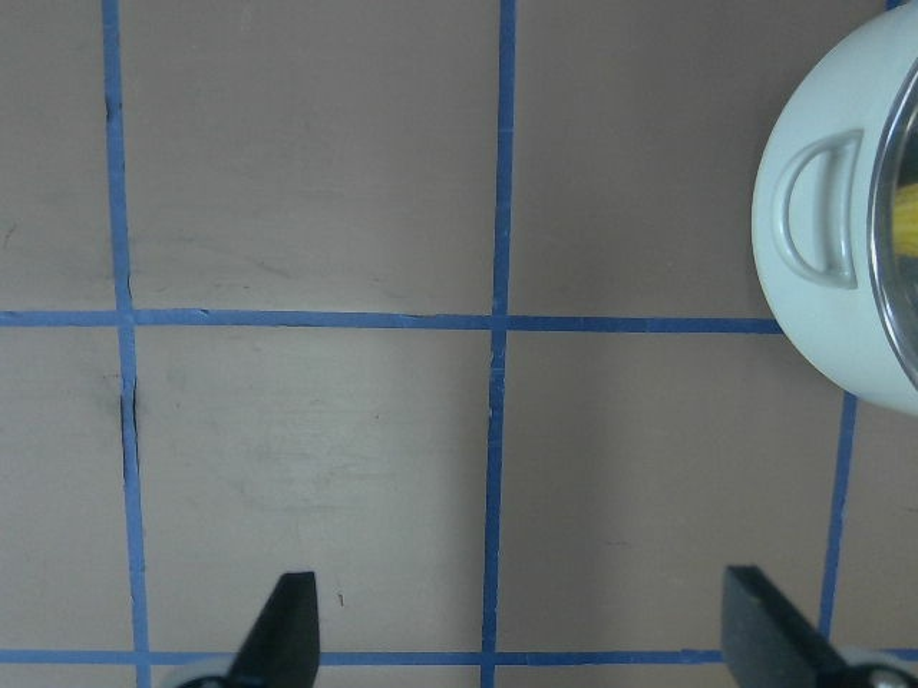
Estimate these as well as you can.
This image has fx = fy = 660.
How far to go forward till I'm level with the lid?
a: 15.3 centimetres
b: 9.6 centimetres
-> a
What's the left-right separation from the fingertips to the lid?
a: 18.3 centimetres left
b: 18.3 centimetres right
-> b
Gripper-frame vertical error to the lid?
a: 8.6 centimetres down
b: 8.6 centimetres up
-> b
